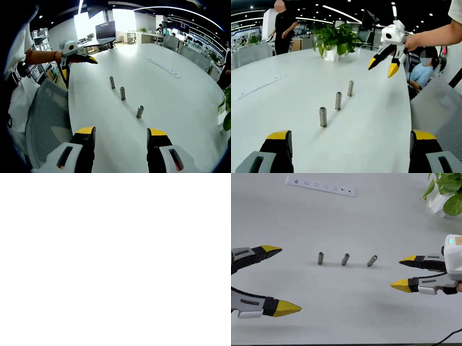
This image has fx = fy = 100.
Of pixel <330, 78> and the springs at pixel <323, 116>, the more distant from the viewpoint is pixel <330, 78>.
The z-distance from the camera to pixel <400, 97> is 0.406 metres.
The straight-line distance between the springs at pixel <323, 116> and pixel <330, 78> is 0.299 metres.
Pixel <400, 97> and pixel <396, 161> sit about 0.300 metres from each other.
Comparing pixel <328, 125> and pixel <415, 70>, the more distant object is pixel <415, 70>.
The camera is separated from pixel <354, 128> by 0.244 metres.
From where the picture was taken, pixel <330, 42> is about 0.657 metres away.
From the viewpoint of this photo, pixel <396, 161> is 0.160 metres away.
